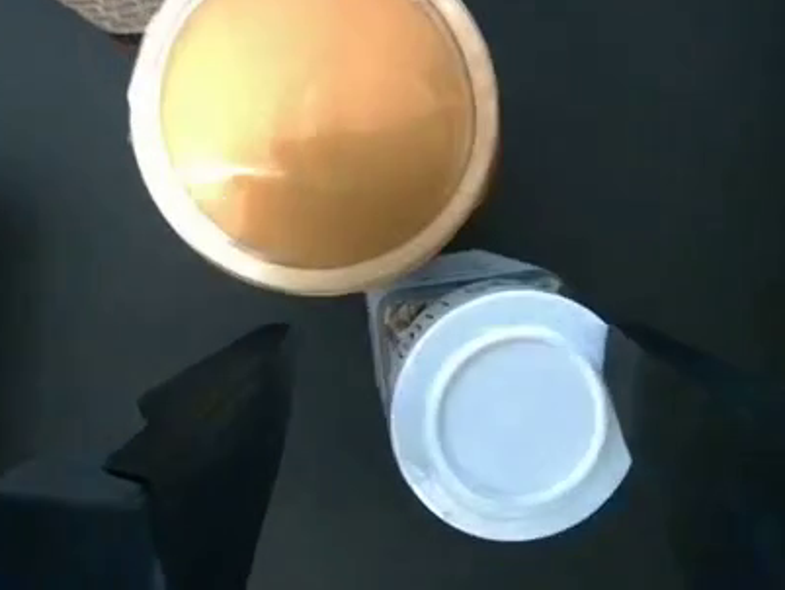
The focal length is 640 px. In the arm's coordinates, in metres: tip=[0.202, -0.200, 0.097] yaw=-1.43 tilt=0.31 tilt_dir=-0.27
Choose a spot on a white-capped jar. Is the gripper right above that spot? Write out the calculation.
White-capped jar: at (506, 405)
Going straight down, the gripper lands at: (442, 354)
Error right in the picture ≈ 0.009 m
Error up in the picture ≈ -0.007 m
Picture right, in the arm's axes = (cos(yaw), sin(yaw)) = (cos(-1.43), sin(-1.43)) = (0.140, -0.990)
Picture up, in the arm's axes = (-sin(yaw), cos(yaw)) = (0.990, 0.140)
Move = error right · picture right + error up · picture up = 0.009 · (0.140, -0.990) + (-0.007) · (0.990, 0.140) = (-0.006, -0.010) m
Goal = tip + move = (0.202, -0.200) + (-0.006, -0.010) = (0.196, -0.210) m
Length of the move = √((-0.006)² + (-0.010)²) = 0.012 m
Lined up (within 0.02 m)? 0.012 < 0.02, so yes
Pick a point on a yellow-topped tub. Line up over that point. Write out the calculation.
Yellow-topped tub: at (315, 102)
Going straight down, the gripper lands at: (442, 354)
Error right in the picture ≈ -0.022 m
Error up in the picture ≈ 0.043 m
Picture right, in the arm's axes = (cos(yaw), sin(yaw)) = (cos(-1.43), sin(-1.43)) = (0.140, -0.990)
Picture up, in the arm's axes = (-sin(yaw), cos(yaw)) = (0.990, 0.140)
Move = error right · picture right + error up · picture up = -0.022 · (0.140, -0.990) + 0.043 · (0.990, 0.140) = (0.039, 0.028) m
Goal = tip + move = (0.202, -0.200) + (0.039, 0.028) = (0.241, -0.172) m
Length of the move = √(0.039² + 0.028²) = 0.048 m
Lined up already (within 0.02 m)? 0.048 ≥ 0.02, so no
